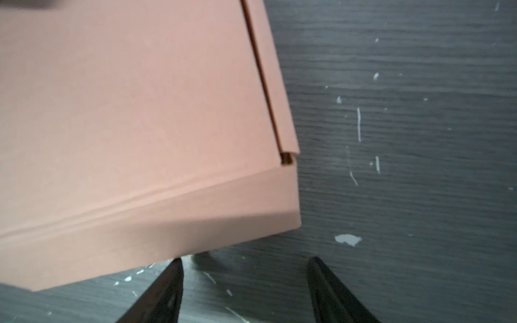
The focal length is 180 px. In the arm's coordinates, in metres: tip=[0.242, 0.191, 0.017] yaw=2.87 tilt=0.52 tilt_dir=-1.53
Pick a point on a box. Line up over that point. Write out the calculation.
Box: at (149, 144)
Spot straight below the gripper: (247, 259)
Offset right in the picture ≈ -0.030 m
Offset up in the picture ≈ 0.057 m
Picture right, in the arm's axes = (cos(yaw), sin(yaw)) = (cos(2.87), sin(2.87)) = (-0.963, 0.268)
Picture up, in the arm's axes = (-sin(yaw), cos(yaw)) = (-0.268, -0.963)
Move = offset right × picture right + offset up × picture up = -0.030 × (-0.963, 0.268) + 0.057 × (-0.268, -0.963) = (0.014, -0.063) m
Goal = tip + move = (0.242, 0.191) + (0.014, -0.063) = (0.256, 0.128) m
Distance to move = √(0.014² + (-0.063)²) = 0.065 m
Lined up to begin with (within 0.02 m)? 0.065 ≥ 0.02, so no
